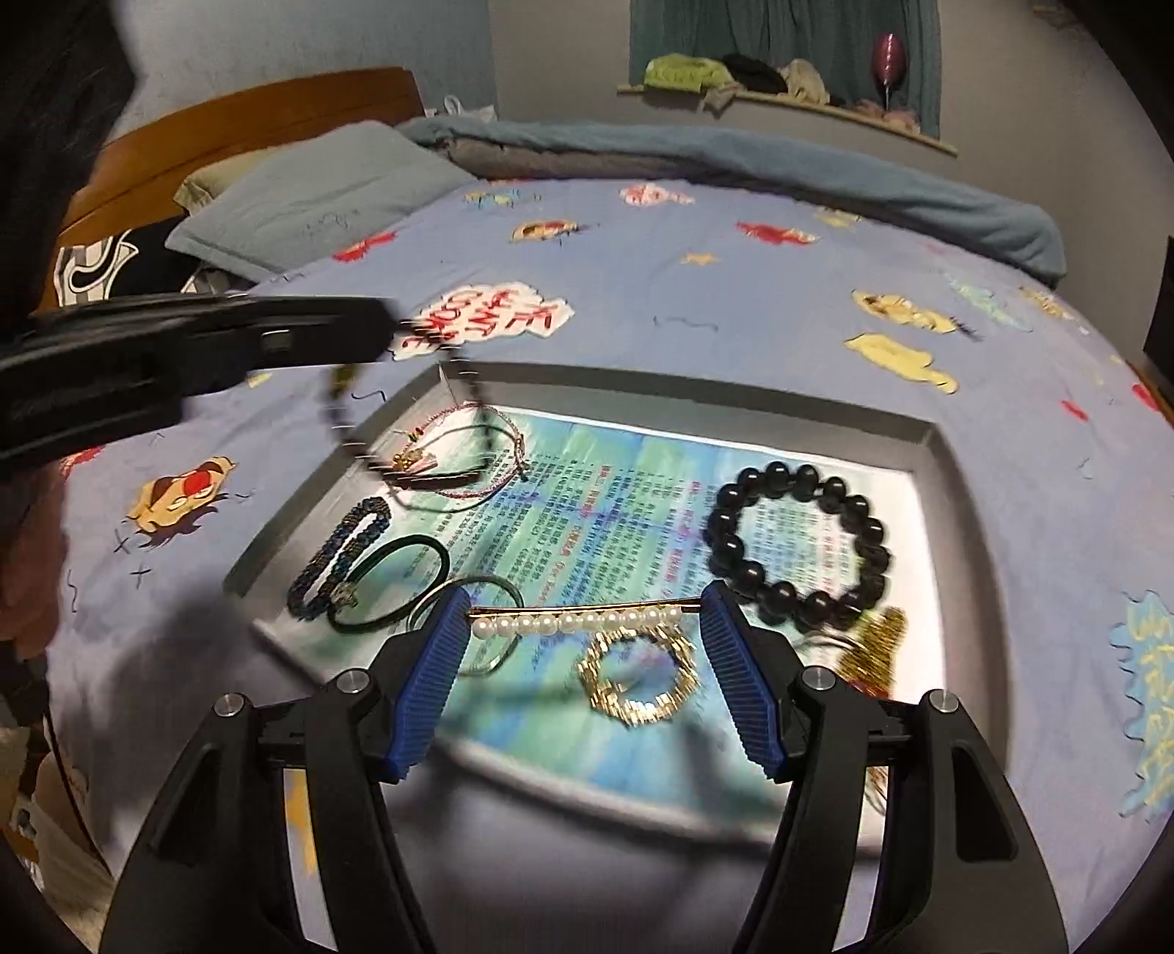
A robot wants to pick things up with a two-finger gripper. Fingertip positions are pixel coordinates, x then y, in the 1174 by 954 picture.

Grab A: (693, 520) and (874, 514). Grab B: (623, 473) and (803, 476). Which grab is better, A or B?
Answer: A

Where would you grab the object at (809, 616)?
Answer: [[692, 497], [768, 528]]

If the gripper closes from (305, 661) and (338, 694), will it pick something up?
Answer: No

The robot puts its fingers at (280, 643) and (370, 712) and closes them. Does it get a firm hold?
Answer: Yes

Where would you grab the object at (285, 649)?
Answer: [[304, 701], [335, 651]]

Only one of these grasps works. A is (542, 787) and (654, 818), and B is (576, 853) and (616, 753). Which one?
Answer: B

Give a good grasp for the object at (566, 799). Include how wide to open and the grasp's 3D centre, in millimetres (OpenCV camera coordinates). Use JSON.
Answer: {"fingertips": [[542, 833], [574, 754]], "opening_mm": 29, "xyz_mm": [-7, 96, 115]}

